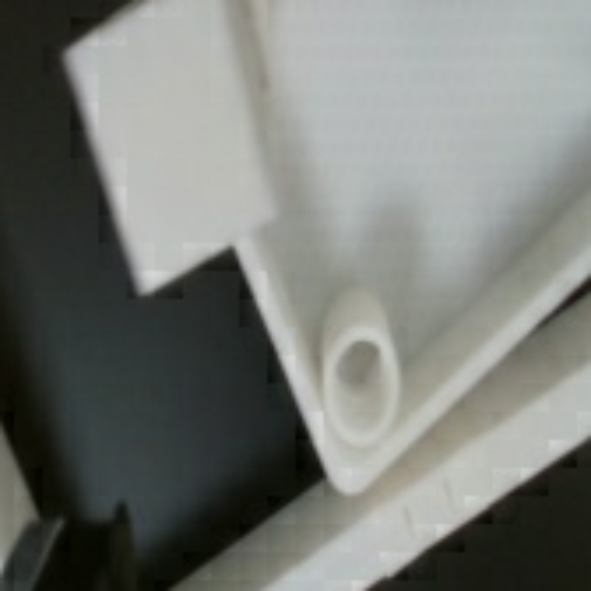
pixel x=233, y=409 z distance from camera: 27 cm.
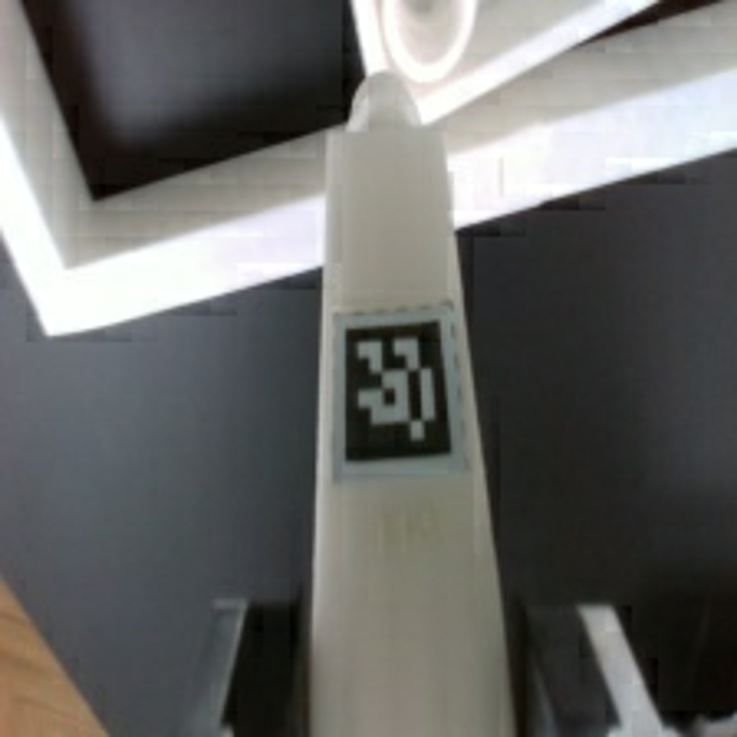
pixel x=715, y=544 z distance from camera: 35 cm.
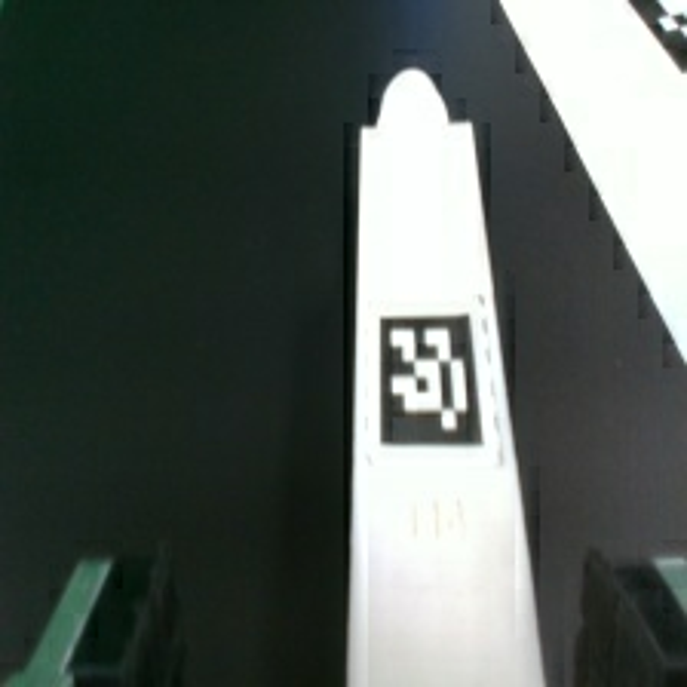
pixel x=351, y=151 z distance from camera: 19 cm.
